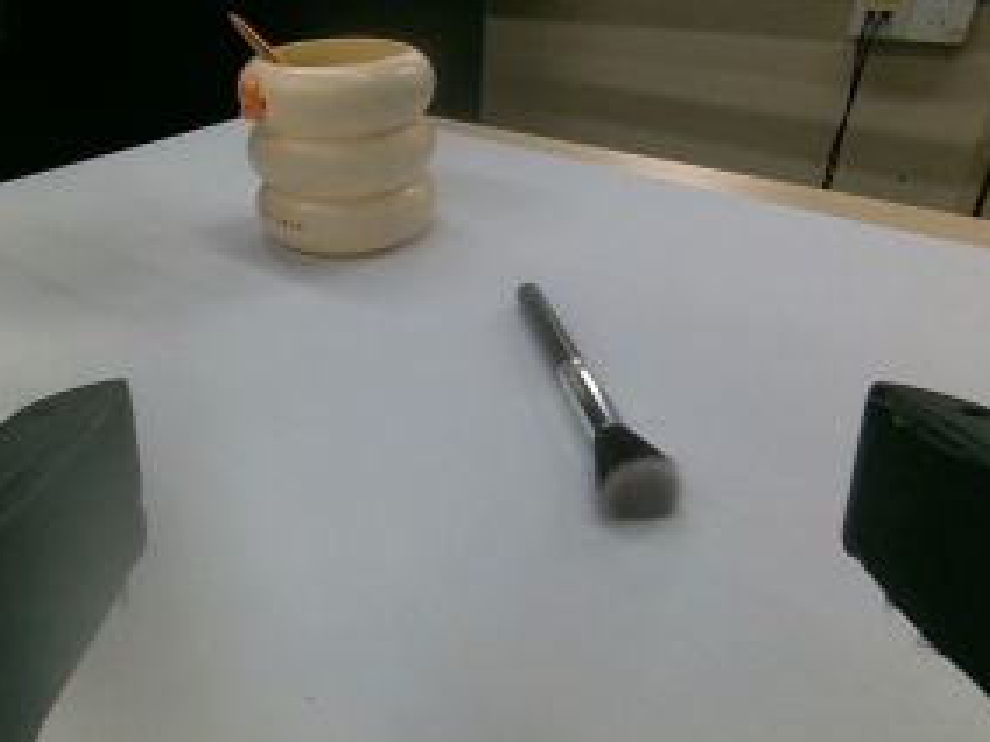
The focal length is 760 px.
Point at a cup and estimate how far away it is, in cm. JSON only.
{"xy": [341, 141], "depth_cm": 37.9}
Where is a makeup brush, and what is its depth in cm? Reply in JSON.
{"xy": [634, 470], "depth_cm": 22.9}
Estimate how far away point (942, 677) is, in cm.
18.3
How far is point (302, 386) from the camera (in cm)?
30.8
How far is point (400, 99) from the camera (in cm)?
37.8
